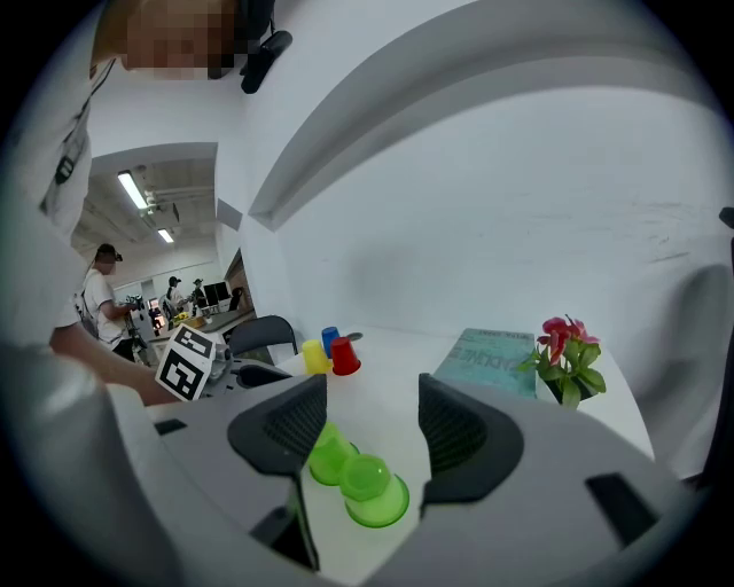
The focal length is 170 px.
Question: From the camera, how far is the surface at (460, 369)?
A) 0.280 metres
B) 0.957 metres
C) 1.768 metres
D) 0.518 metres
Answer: A

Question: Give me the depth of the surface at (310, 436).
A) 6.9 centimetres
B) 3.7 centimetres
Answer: A

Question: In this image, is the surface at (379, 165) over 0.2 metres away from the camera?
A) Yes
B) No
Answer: A

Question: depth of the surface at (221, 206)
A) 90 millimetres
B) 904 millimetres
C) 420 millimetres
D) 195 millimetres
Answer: B

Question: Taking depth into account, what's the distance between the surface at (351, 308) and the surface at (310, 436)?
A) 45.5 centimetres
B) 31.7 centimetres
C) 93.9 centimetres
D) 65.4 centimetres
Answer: D

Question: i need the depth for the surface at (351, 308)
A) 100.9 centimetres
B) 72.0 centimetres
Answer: B

